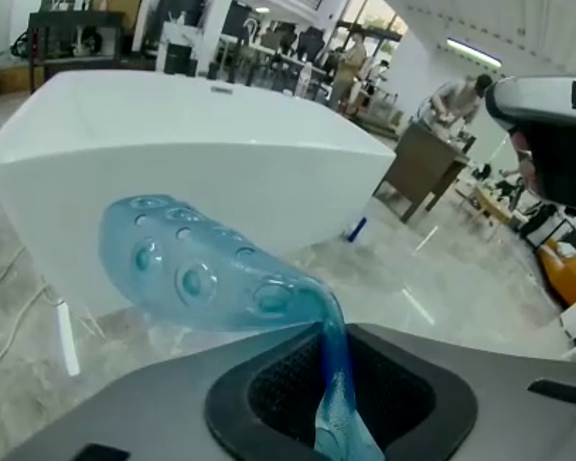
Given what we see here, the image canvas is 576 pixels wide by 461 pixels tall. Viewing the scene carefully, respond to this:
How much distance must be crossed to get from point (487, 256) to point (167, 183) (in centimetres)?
304.8

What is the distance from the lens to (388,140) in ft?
15.786

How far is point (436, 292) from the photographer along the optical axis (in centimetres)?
120.8

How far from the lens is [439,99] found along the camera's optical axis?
175.7 centimetres

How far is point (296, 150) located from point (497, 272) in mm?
2640

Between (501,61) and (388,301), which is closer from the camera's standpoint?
(388,301)

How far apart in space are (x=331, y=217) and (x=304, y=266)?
0.289 meters

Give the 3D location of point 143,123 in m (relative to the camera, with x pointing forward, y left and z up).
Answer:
(0.445, 0.350, 0.243)

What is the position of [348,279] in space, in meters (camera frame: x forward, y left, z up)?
(1.093, -0.317, -0.263)

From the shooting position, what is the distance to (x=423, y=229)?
5.914ft

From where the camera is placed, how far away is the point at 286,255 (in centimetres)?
109.7

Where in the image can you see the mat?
(204, 275)

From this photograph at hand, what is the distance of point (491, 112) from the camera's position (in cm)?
9.0

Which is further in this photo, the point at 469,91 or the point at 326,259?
the point at 469,91

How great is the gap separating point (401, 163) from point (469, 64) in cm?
482.3

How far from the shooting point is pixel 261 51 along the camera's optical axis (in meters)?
2.492

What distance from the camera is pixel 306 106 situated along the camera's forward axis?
1.141 m

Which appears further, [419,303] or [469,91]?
[469,91]
